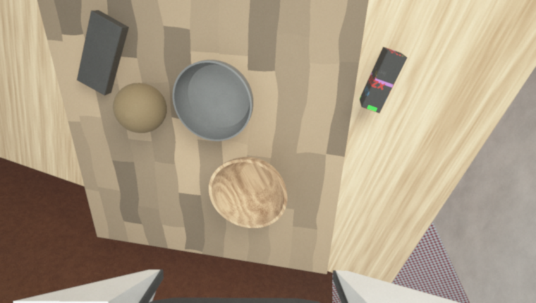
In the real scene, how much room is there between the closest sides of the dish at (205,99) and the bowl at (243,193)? 27 mm
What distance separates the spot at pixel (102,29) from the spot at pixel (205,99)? 153 mm
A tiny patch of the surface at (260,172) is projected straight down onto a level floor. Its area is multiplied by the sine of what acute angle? 90 deg
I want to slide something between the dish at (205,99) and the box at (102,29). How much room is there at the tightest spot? 91 mm
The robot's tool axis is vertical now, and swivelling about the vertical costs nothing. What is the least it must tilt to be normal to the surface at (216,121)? 0 deg
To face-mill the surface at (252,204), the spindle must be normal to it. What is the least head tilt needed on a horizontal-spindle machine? 35 deg
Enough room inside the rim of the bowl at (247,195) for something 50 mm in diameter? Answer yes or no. yes
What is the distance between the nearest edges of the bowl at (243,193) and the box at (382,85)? 132 mm
